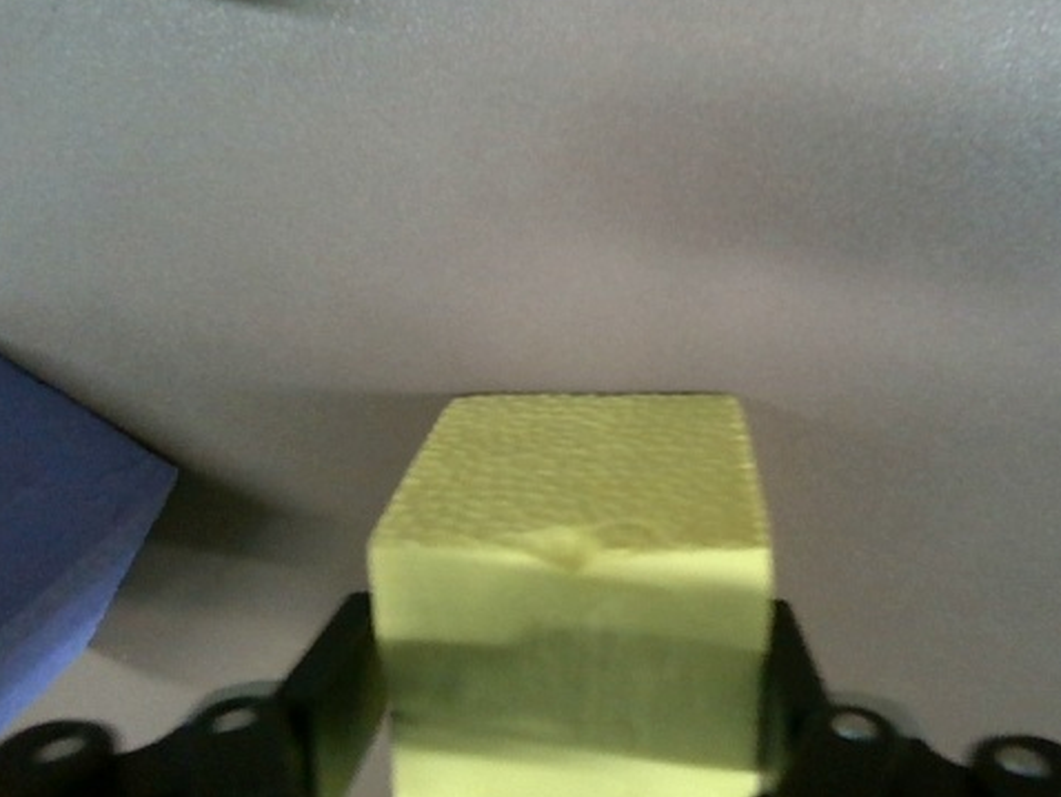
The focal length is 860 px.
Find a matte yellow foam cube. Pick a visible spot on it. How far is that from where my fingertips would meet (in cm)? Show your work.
Where the fingertips would meet: at (567, 661), depth ≈ 16.4 cm
Matte yellow foam cube: at (573, 560), depth ≈ 12.5 cm
Ahead = object depth - fingertip depth = 12.5 - 16.4 = -3.9 cm
Right of the fingertips ≈ 0.3 cm
Down from the fingertips ≈ -3.0 cm
Total distance = √(ahead² + right² + down²) = √((-3.9)² + 0.3² + (-3.0)²) = 4.9 cm
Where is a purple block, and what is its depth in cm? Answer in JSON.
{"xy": [34, 502], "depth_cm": 15.7}
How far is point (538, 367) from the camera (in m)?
0.177
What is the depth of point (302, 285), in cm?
17.3
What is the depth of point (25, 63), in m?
0.161
